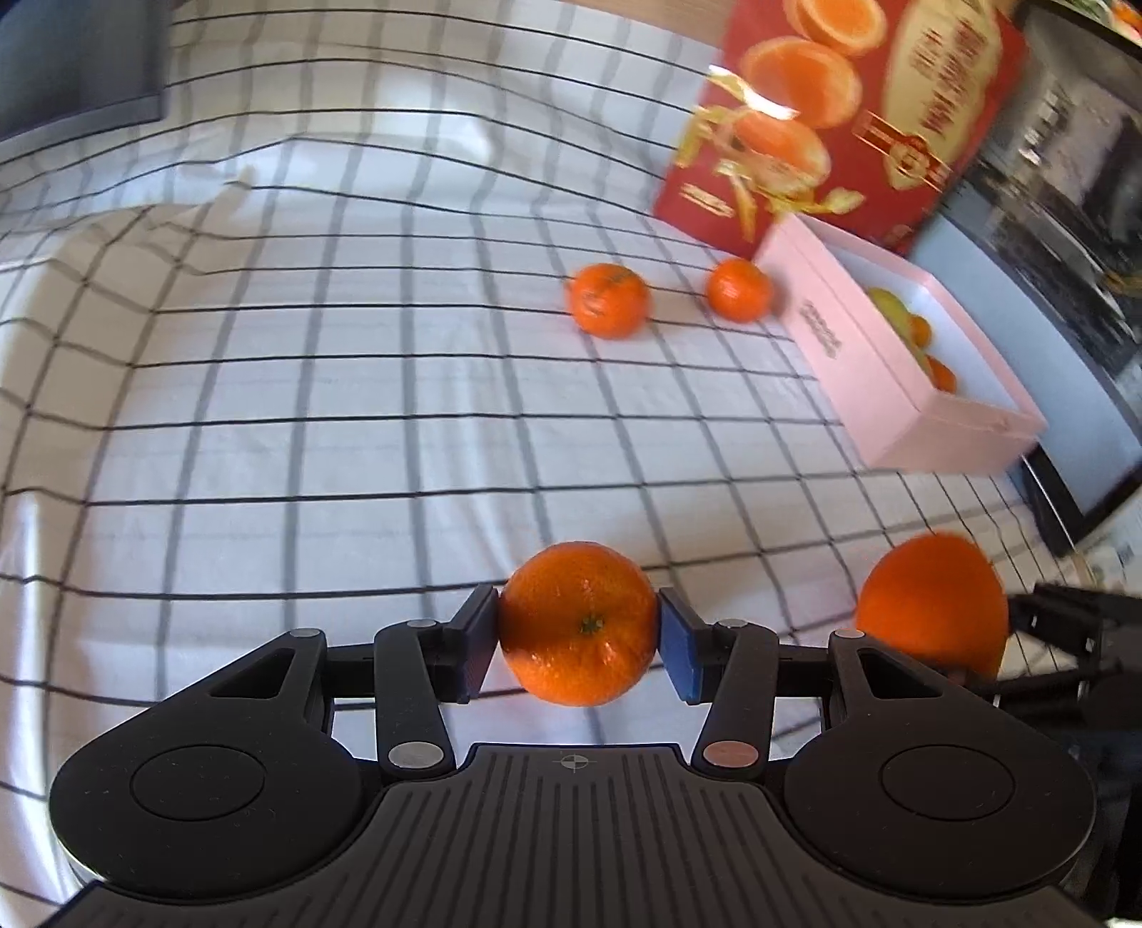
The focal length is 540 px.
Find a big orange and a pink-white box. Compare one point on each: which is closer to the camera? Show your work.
Big orange: pixel (577, 610), depth ≈ 12.9 cm
Pink-white box: pixel (901, 423), depth ≈ 26.1 cm
Depths: 12.9 < 26.1
Closer: big orange
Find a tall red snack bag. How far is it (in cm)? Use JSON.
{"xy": [839, 111], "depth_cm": 30.1}
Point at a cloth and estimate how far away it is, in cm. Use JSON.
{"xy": [299, 378], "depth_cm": 21.3}
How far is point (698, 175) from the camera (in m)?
0.375
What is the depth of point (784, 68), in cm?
28.7
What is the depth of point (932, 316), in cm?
41.1
